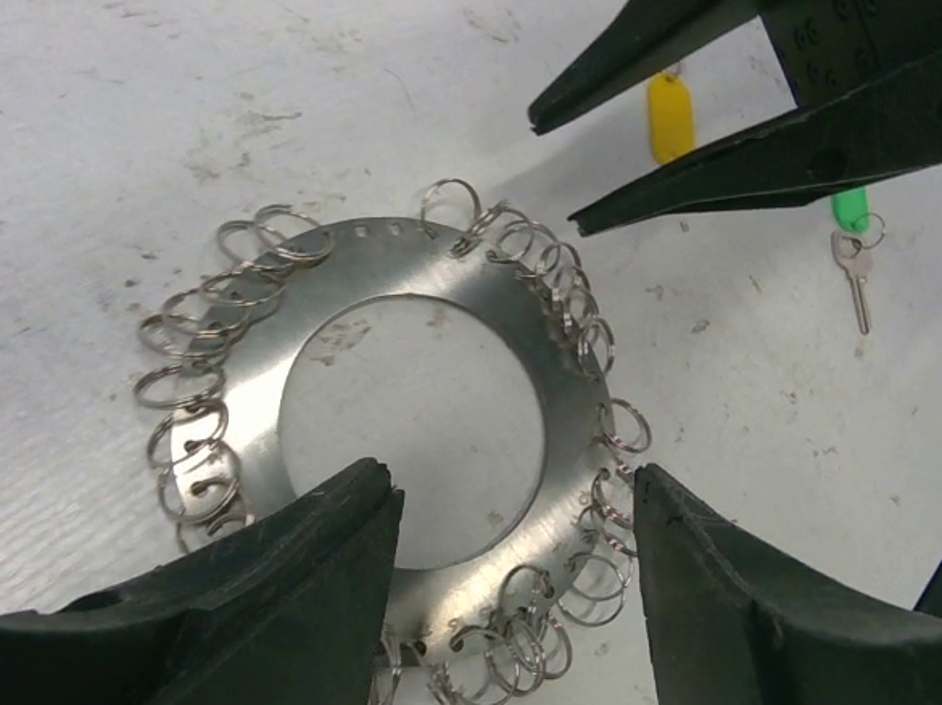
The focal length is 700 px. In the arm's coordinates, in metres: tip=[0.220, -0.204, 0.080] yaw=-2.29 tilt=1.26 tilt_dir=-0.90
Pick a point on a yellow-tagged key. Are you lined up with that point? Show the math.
Yellow-tagged key: at (667, 95)
Going straight down, the gripper lands at: (405, 517)
Offset right in the image ≈ 0.104 m
Offset up in the image ≈ 0.194 m
Image right, in the arm's axes = (cos(yaw), sin(yaw)) = (cos(-2.29), sin(-2.29)) = (-0.659, -0.752)
Image up, in the arm's axes = (-sin(yaw), cos(yaw)) = (0.752, -0.659)
Move = offset right * image right + offset up * image up = 0.104 * (-0.659, -0.752) + 0.194 * (0.752, -0.659) = (0.077, -0.206) m
Goal = tip + move = (0.220, -0.204) + (0.077, -0.206) = (0.297, -0.410) m
Length of the move = sqrt(0.077^2 + (-0.206)^2) = 0.220 m
Lined up (within 0.02 m)? 0.220 >= 0.02, so no
